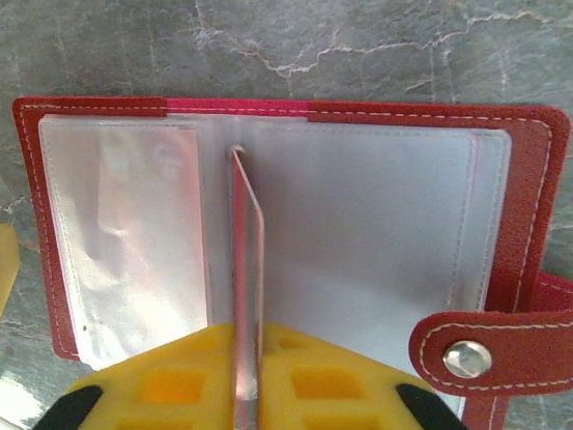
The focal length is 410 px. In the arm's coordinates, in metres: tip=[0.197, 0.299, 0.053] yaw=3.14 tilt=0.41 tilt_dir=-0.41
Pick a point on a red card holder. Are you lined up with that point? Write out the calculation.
Red card holder: pixel (523, 326)
Going straight down, the gripper lands at: (283, 281)
Gap right in the picture ≈ 0.057 m
Gap up in the picture ≈ 0.007 m, ignoring height (the point only appears below the landing spot because of the viewpoint)
Picture right, in the arm's axes = (cos(yaw), sin(yaw)) = (cos(3.14), sin(3.14)) = (-1.000, 0.002)
Picture up, in the arm's axes = (-sin(yaw), cos(yaw)) = (-0.002, -1.000)
Move = gap right × picture right + gap up × picture up = 0.057 × (-1.000, 0.002) + 0.007 × (-0.002, -1.000) = (-0.057, -0.007) m
New position = tip + move = (0.197, 0.299) + (-0.057, -0.007) = (0.140, 0.292) m
Distance to move = √((-0.057)² + (-0.007)²) = 0.057 m
Lined up (within 0.02 m)? 0.057 ≥ 0.02, so no
